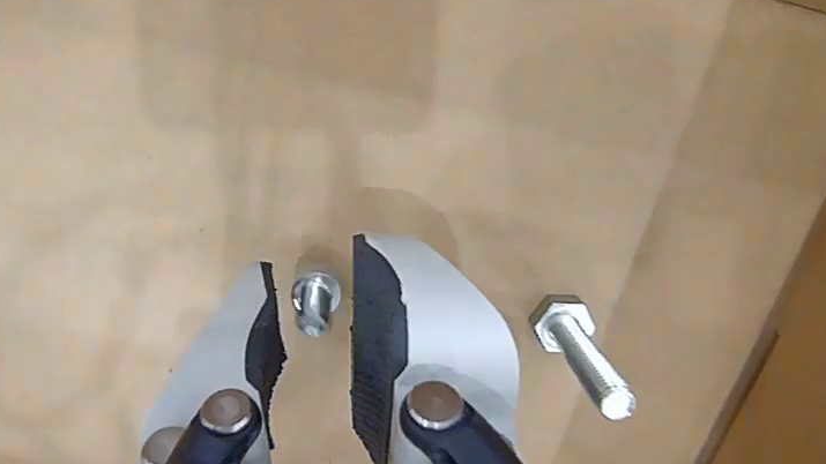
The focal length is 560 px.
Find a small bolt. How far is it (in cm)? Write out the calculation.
Pixel: (314, 304)
Edge pixels: (316, 269), (316, 336)
Span in pixels = 336 - 269 = 67 px
Physical span ≈ 1.6 cm
Depth = focal length · physical span / span in pixels = 560 · 1.6 / 67 = 13.4 cm
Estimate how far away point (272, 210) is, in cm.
13.8
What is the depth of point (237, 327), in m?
0.107
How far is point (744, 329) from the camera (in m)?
0.139
